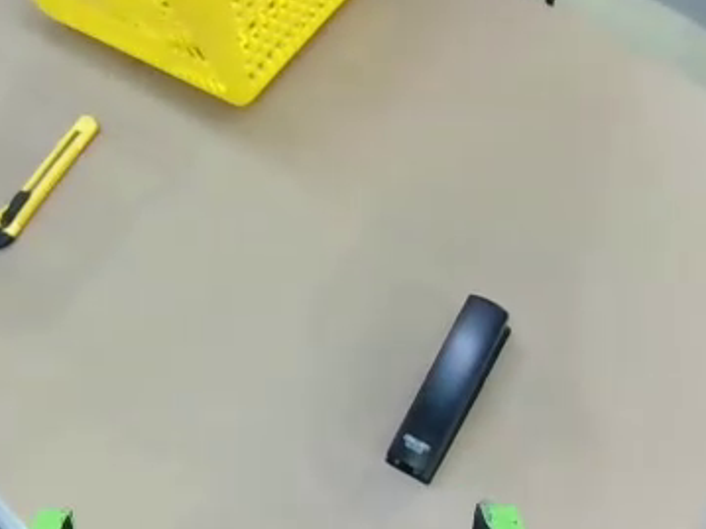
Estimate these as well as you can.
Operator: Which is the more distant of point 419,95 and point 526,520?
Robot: point 419,95
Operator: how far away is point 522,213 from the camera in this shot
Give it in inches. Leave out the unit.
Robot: 20.3
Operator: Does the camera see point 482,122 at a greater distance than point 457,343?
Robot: yes
